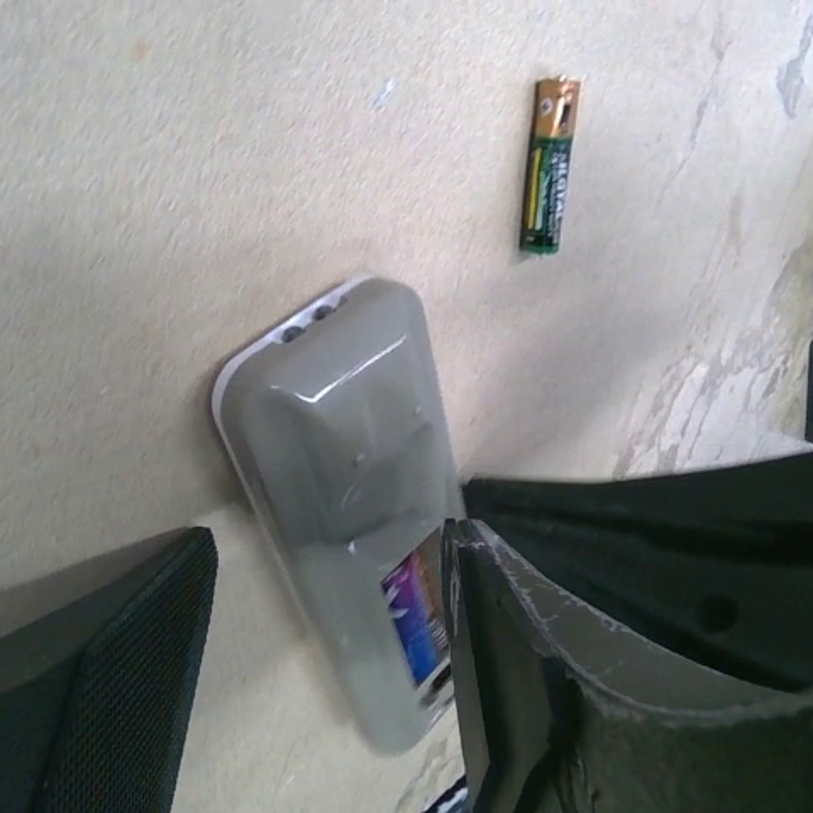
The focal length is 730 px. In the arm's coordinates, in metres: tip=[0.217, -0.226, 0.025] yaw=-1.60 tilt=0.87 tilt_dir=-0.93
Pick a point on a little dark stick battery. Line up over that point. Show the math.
Little dark stick battery: pixel (556, 92)
Spot straight below the gripper: (326, 526)
Offset right in the image ≈ 0.078 m
Offset up in the image ≈ 0.087 m
Image right, in the arm's axes = (cos(yaw), sin(yaw)) = (cos(-1.60), sin(-1.60)) = (-0.029, -1.000)
Image up, in the arm's axes = (-sin(yaw), cos(yaw)) = (1.000, -0.029)
Move = offset right * image right + offset up * image up = 0.078 * (-0.029, -1.000) + 0.087 * (1.000, -0.029) = (0.085, -0.081) m
Goal = tip + move = (0.217, -0.226) + (0.085, -0.081) = (0.302, -0.307) m
Distance to move = sqrt(0.085^2 + (-0.081)^2) = 0.117 m
Lined up to begin with (within 0.02 m)? 0.117 >= 0.02, so no
